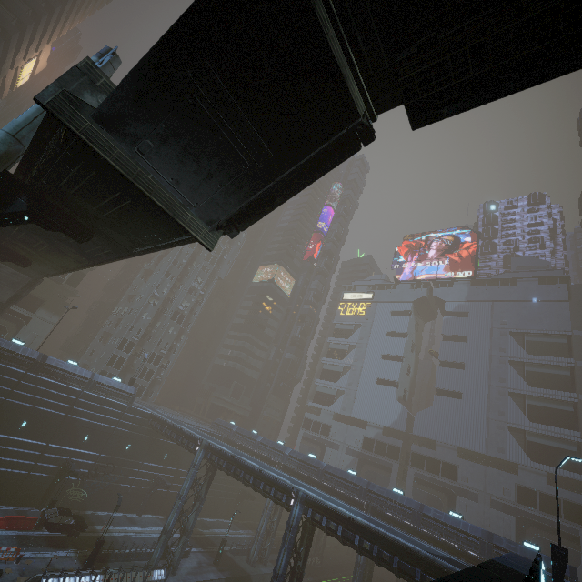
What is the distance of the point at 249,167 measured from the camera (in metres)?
8.80

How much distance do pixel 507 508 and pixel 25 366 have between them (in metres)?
68.2

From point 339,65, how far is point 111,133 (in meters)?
6.19

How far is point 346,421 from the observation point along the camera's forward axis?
6888 centimetres

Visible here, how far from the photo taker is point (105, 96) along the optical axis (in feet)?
25.3

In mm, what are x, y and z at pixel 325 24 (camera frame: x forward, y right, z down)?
(6871, 805, -6302)

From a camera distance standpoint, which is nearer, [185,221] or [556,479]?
[185,221]

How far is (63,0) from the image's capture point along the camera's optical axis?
153ft

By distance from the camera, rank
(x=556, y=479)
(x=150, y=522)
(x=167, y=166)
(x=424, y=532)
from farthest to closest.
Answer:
(x=150, y=522) > (x=424, y=532) > (x=556, y=479) > (x=167, y=166)

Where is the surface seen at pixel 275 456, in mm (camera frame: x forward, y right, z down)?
(42875, -2345, 24318)

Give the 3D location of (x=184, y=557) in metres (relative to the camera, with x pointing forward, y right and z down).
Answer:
(32.72, -12.01, 30.01)

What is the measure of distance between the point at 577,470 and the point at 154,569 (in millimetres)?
57588

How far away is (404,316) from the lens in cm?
7225

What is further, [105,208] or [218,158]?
[105,208]

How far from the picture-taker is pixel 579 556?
38.7 m

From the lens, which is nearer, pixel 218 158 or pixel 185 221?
pixel 218 158

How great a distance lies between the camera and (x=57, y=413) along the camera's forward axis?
32.8 meters

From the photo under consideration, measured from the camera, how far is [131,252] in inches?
551

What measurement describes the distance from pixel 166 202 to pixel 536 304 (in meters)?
71.6

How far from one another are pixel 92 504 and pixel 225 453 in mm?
19041

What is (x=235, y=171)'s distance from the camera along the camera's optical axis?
28.9 feet

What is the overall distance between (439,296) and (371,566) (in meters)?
54.6

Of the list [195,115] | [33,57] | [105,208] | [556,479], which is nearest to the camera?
[195,115]
